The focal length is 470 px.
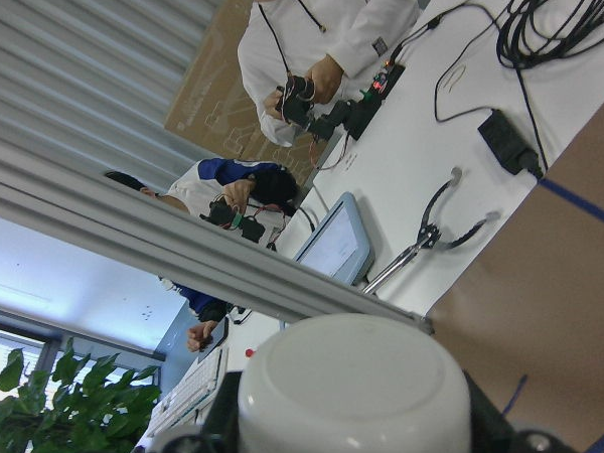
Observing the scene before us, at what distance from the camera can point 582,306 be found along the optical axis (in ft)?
1.432

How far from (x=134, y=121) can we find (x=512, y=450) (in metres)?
3.333

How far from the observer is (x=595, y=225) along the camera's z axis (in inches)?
17.92

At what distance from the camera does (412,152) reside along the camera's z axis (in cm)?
90.5

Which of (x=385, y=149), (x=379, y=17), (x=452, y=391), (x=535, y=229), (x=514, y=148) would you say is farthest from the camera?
(x=379, y=17)

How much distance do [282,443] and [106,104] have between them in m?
3.319

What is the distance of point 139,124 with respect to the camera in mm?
3153

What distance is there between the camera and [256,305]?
49.5 cm

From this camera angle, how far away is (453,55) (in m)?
0.913

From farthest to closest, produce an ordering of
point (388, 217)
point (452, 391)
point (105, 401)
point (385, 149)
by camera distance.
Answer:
1. point (105, 401)
2. point (385, 149)
3. point (388, 217)
4. point (452, 391)

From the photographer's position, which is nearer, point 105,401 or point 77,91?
point 105,401

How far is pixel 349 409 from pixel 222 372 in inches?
45.33

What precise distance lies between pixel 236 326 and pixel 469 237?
2.532 feet

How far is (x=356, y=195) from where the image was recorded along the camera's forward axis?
1.013 m

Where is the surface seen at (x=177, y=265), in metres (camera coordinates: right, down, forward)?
(-0.119, 0.037, 0.451)

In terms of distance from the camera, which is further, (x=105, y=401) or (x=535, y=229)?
(x=105, y=401)

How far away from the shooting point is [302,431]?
0.105 m

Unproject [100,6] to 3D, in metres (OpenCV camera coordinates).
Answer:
(-1.213, -1.324, 2.818)

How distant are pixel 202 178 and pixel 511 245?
1.163 metres

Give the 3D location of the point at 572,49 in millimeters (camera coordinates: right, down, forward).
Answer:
(388, -254, 662)

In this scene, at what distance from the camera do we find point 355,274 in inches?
33.26

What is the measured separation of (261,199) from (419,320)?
0.961m

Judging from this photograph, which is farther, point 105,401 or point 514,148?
point 105,401
